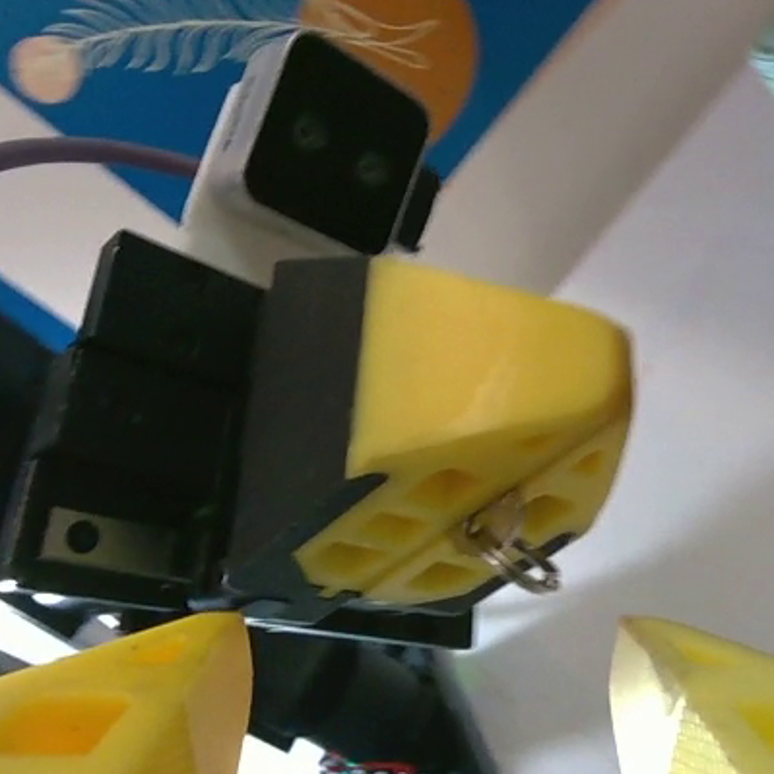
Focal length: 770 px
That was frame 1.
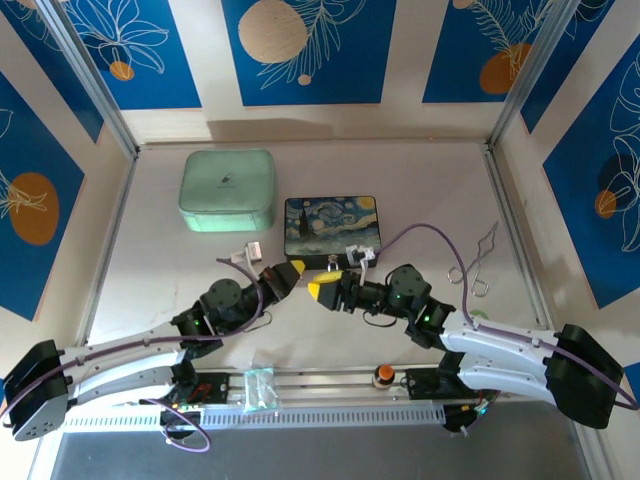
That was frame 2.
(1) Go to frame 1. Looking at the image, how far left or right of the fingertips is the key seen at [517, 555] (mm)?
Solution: 14 millimetres to the right.
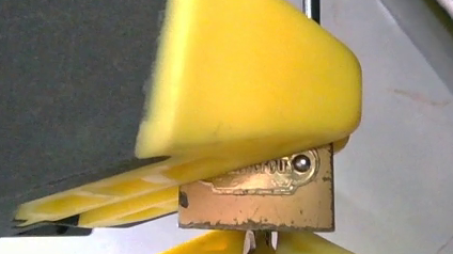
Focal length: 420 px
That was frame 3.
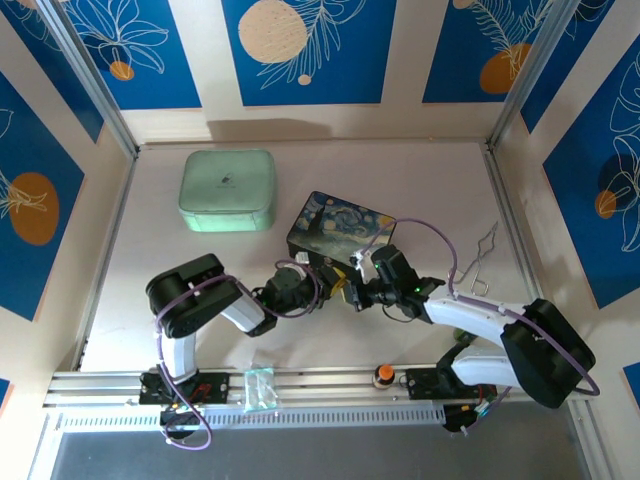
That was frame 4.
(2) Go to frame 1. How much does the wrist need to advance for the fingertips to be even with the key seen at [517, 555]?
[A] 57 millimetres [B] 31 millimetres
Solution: [B]
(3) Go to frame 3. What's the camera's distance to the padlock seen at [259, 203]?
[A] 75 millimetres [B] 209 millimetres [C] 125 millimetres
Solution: [A]
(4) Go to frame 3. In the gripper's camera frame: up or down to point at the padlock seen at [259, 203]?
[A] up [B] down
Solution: [A]
